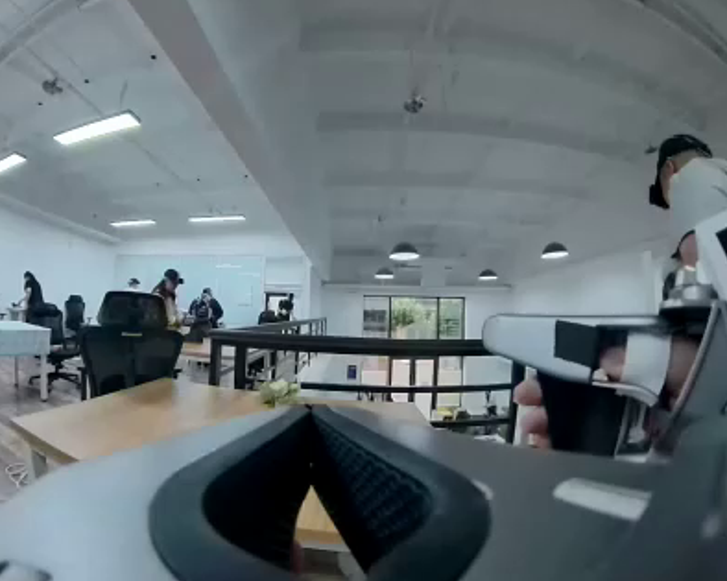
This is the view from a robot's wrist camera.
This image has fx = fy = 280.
Could you work out the distance between the surface at x=386, y=379 and the surface at x=250, y=235? (in m) Roughly is fine. -> roughly 6.2 m
State how much farther from the camera the surface at x=305, y=69 is than the table at x=128, y=414. (in m) Roughly is fine. Write 'null' for anything that's not in the picture. -> The gap is 1.9 m.
Do you have the green stuff in sight? -> Yes.
